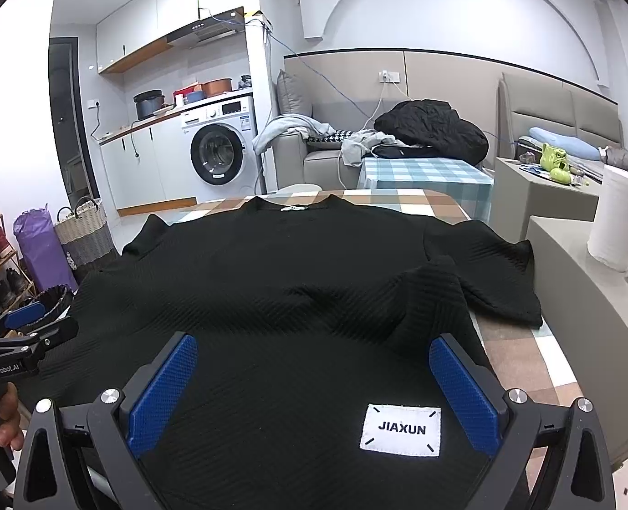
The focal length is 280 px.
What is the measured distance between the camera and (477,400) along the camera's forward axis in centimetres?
6.8

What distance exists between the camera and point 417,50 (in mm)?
2252

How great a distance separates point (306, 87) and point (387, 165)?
161.3cm

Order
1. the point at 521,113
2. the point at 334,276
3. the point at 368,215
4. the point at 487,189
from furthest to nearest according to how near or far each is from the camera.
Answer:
the point at 521,113, the point at 487,189, the point at 368,215, the point at 334,276

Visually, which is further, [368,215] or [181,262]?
[368,215]

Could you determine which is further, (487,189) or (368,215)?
(487,189)

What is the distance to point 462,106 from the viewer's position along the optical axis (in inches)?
95.45

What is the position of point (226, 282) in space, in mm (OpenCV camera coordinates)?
(-110, 35, 342)

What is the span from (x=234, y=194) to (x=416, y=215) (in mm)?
2269

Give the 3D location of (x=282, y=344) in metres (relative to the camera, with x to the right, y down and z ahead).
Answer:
(-0.030, 0.084, 0.251)

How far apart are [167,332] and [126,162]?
3.199 meters

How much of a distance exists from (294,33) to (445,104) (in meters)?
1.815

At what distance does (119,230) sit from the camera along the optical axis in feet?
7.909

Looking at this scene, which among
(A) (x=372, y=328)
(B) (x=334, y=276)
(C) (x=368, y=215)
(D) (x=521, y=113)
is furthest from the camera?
(D) (x=521, y=113)

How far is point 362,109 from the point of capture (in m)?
2.602

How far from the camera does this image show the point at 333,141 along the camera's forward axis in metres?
2.056

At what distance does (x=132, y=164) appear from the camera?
253.8 cm

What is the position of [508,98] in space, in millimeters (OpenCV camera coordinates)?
(2135, -1727, 2165)

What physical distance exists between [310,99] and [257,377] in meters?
2.884

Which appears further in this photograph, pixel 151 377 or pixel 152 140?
pixel 152 140

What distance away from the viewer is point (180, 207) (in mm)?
2696

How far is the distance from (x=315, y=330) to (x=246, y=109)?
242.1 centimetres

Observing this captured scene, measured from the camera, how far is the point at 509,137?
2285 millimetres
